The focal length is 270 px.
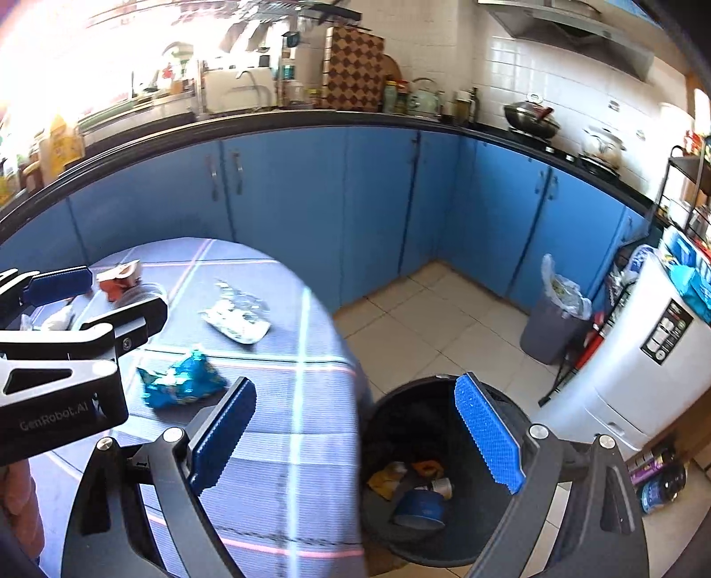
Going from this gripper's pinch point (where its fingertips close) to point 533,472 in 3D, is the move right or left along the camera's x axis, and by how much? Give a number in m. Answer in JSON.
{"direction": "right", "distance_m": 0.045}

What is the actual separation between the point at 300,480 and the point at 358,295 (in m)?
1.04

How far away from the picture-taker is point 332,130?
2.142ft

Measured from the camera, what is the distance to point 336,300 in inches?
42.89

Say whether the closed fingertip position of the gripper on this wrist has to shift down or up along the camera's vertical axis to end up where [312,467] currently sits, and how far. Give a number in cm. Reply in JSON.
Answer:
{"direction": "down", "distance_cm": 7.4}

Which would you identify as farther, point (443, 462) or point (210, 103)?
point (210, 103)

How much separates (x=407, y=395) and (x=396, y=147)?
2.808 ft

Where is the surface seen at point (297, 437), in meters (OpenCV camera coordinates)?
(-0.042, 0.096, 0.175)

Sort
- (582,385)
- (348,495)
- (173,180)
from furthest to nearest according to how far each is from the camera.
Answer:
1. (582,385)
2. (173,180)
3. (348,495)

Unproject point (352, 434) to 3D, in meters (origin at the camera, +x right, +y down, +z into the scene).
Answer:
(-0.002, 0.095, 0.180)

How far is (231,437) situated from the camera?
0.266ft

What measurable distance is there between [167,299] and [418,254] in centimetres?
122.5

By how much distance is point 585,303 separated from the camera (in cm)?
80.2

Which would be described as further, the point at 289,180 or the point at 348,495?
the point at 289,180

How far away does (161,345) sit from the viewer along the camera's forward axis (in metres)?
0.22

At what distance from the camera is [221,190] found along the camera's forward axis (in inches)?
21.49

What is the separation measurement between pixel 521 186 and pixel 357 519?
1.28 metres

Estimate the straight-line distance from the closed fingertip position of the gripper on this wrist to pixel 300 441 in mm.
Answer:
85

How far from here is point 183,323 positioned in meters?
0.25

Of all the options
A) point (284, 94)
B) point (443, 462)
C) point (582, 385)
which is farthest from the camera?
point (284, 94)

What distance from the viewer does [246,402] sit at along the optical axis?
0.321ft

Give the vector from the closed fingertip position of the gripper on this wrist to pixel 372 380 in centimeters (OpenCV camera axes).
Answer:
(5.7, 23.4, 78.8)

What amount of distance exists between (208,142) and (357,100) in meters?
0.88

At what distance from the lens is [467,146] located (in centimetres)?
106.7

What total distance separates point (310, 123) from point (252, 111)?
17.52 inches

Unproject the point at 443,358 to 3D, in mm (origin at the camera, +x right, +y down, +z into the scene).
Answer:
(344, 216, 1009)

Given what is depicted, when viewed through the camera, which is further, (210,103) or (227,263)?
(210,103)
